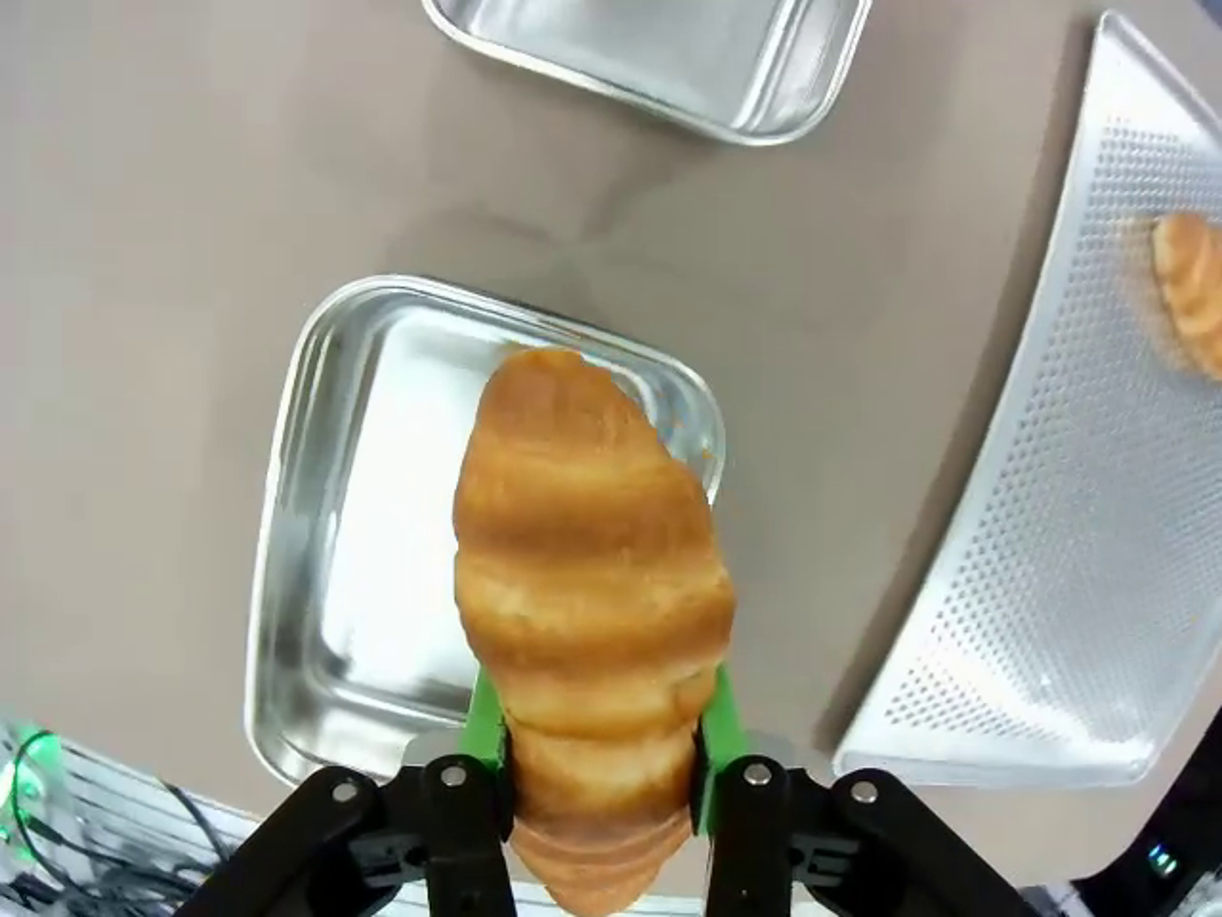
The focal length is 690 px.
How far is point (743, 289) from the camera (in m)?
0.242
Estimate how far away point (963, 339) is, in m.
0.258
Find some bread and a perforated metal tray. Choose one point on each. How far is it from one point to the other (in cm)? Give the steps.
Bread: pixel (592, 581), depth ≈ 10.6 cm
Perforated metal tray: pixel (1054, 650), depth ≈ 31.8 cm
Offset across the image ≈ 26.0 cm
Depth offset = 31.8 - 10.6 = 21.2 cm
Distance = √(offset across the image² + depth offset²) = √(26.0² + 21.2²) = 33.5 cm
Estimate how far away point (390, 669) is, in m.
0.267
